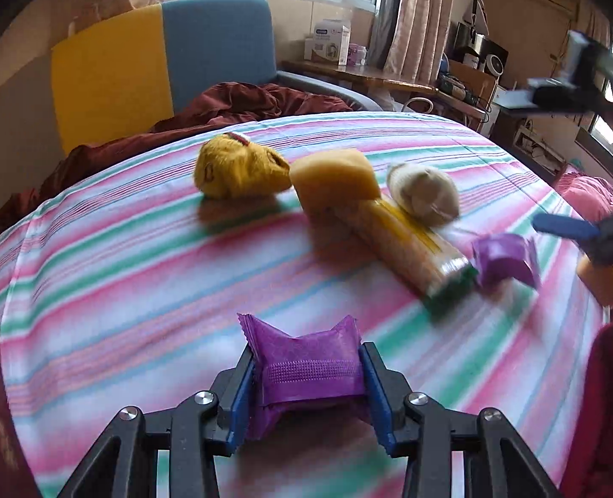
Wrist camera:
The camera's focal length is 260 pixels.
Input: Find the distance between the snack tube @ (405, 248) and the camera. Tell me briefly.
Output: Depth: 16.1 cm.
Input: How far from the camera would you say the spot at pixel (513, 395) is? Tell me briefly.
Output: Depth: 10.3 cm.
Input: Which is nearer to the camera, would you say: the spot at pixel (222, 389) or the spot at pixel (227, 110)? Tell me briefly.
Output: I'd say the spot at pixel (222, 389).
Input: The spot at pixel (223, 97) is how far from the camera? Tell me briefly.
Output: Close to 44.2 cm.
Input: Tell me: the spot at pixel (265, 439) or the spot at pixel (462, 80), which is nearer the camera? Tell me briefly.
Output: The spot at pixel (265, 439) sits closer.
